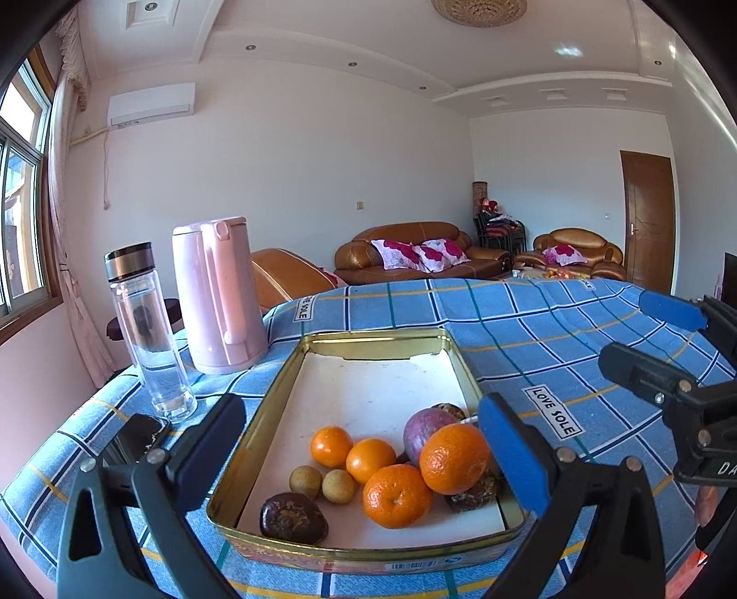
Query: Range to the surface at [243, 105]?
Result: approximately 1.9 meters
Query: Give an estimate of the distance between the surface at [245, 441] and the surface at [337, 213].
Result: approximately 2.9 meters
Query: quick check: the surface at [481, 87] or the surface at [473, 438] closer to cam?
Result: the surface at [473, 438]
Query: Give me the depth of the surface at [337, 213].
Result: approximately 2.8 meters
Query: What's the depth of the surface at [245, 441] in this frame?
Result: approximately 0.2 meters
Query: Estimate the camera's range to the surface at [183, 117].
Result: approximately 1.6 meters
